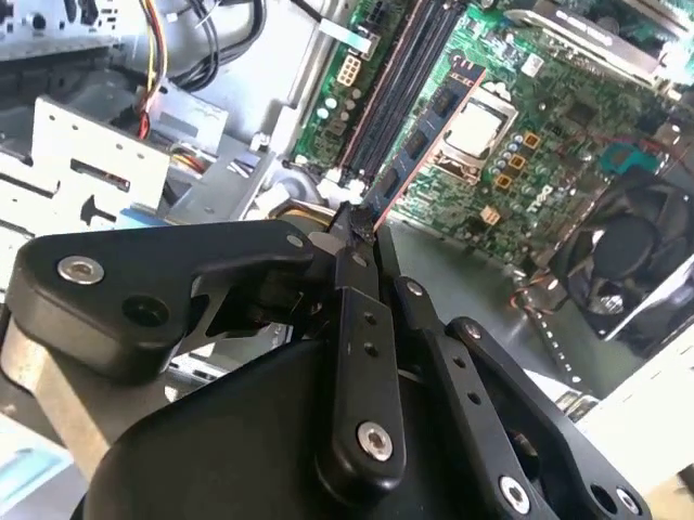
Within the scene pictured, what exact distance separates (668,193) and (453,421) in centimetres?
26.3

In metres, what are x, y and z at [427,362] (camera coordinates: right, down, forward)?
(0.018, 0.022, 0.092)

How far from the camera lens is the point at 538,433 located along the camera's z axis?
9.1 centimetres

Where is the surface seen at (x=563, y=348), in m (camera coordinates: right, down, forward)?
(0.159, 0.065, 0.311)

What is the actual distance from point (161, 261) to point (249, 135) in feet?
0.973

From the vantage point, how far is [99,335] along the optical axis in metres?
0.063

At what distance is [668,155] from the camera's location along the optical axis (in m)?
0.307

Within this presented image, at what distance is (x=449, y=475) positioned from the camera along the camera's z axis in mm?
72

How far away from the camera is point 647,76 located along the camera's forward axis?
24.6cm

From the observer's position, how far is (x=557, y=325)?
0.328m

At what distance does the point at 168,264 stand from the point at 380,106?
0.270 metres

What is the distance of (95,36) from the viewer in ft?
0.946

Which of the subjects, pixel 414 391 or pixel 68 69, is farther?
pixel 68 69

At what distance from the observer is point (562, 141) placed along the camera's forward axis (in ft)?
1.098

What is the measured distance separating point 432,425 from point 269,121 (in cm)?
31.4

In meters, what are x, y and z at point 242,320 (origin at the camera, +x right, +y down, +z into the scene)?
(-0.025, 0.015, 0.104)

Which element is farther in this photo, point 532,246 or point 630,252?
point 532,246

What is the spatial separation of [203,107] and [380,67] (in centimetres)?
12.8

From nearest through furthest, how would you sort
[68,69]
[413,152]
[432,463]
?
[432,463], [413,152], [68,69]

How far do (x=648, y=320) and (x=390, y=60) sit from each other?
232 millimetres

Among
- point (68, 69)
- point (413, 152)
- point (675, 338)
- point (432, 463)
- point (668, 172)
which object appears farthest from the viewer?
point (668, 172)

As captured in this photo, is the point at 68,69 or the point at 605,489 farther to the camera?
the point at 68,69

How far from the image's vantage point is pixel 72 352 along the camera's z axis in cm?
6.5
